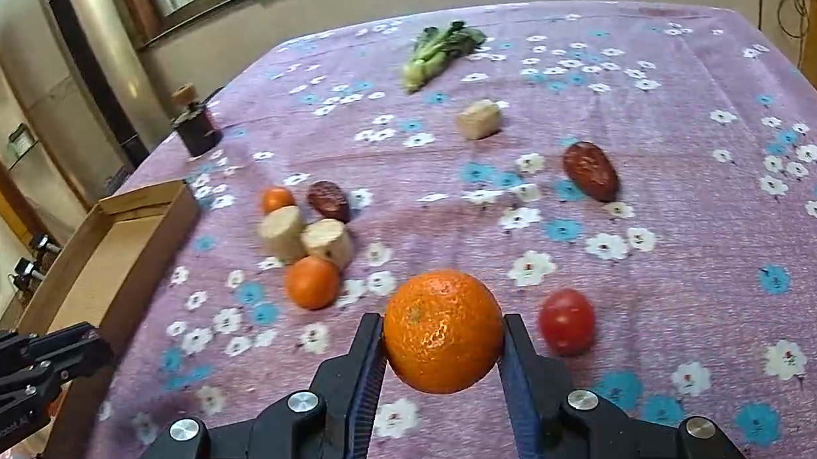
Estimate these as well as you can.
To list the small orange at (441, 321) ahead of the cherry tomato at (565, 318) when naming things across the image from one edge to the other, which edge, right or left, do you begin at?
Left.
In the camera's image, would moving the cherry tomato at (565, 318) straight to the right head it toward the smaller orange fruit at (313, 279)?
No.
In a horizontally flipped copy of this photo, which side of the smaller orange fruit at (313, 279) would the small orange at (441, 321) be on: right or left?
Left.
